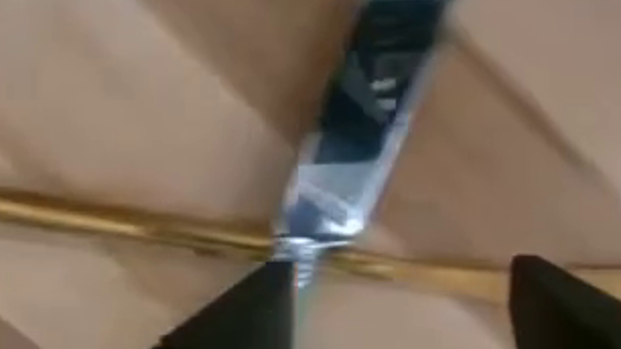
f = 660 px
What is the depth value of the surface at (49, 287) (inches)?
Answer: Somewhere near 6.9 inches.
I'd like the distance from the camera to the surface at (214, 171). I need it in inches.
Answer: Depth: 6.2 inches.
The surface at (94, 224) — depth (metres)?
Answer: The camera is 0.166 metres from the surface at (94, 224).
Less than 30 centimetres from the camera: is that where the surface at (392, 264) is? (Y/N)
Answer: Y
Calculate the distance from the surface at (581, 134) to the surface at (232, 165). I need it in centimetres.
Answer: Estimated: 8.0 centimetres.
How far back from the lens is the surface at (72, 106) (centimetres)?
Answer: Close to 15.7 centimetres.
